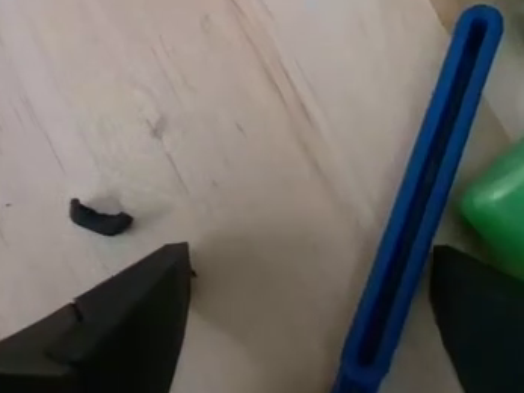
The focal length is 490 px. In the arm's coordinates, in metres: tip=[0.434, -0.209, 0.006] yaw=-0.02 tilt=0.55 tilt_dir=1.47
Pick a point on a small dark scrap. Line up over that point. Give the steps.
Small dark scrap: pixel (97, 216)
Where the gripper would land: (312, 275)
Error right in the picture ≈ -0.042 m
Error up in the picture ≈ 0.010 m
Picture right, in the arm's axes = (cos(yaw), sin(yaw)) = (cos(-0.02), sin(-0.02)) = (1.000, -0.020)
Picture up, in the arm's axes = (-sin(yaw), cos(yaw)) = (0.020, 1.000)
Move = error right · picture right + error up · picture up = -0.042 · (1.000, -0.020) + 0.010 · (0.020, 1.000) = (-0.042, 0.011) m
Goal = tip + move = (0.434, -0.209) + (-0.042, 0.011) = (0.392, -0.198) m
Length of the move = √((-0.042)² + 0.011²) = 0.043 m
Lined up before moving (within 0.02 m)? 0.043 ≥ 0.02, so no
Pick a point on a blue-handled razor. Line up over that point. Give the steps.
Blue-handled razor: pixel (416, 230)
Where the gripper would land: (312, 275)
Error right in the picture ≈ 0.015 m
Error up in the picture ≈ 0.007 m
Picture right, in the arm's axes = (cos(yaw), sin(yaw)) = (cos(-0.02), sin(-0.02)) = (1.000, -0.020)
Picture up, in the arm's axes = (-sin(yaw), cos(yaw)) = (0.020, 1.000)
Move = error right · picture right + error up · picture up = 0.015 · (1.000, -0.020) + 0.007 · (0.020, 1.000) = (0.015, 0.007) m
Goal = tip + move = (0.434, -0.209) + (0.015, 0.007) = (0.449, -0.202) m
Length of the move = √(0.015² + 0.007²) = 0.017 m
Lined up before moving (within 0.02 m)? 0.017 < 0.02, so yes
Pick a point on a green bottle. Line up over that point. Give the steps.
Green bottle: pixel (491, 194)
Where the gripper would land: (312, 275)
Error right in the picture ≈ 0.027 m
Error up in the picture ≈ 0.013 m
Picture right, in the arm's axes = (cos(yaw), sin(yaw)) = (cos(-0.02), sin(-0.02)) = (1.000, -0.020)
Picture up, in the arm's axes = (-sin(yaw), cos(yaw)) = (0.020, 1.000)
Move = error right · picture right + error up · picture up = 0.027 · (1.000, -0.020) + 0.013 · (0.020, 1.000) = (0.027, 0.012) m
Goal = tip + move = (0.434, -0.209) + (0.027, 0.012) = (0.461, -0.197) m
Length of the move = √(0.027² + 0.012²) = 0.030 m
Lined up before moving (within 0.02 m)? 0.030 ≥ 0.02, so no
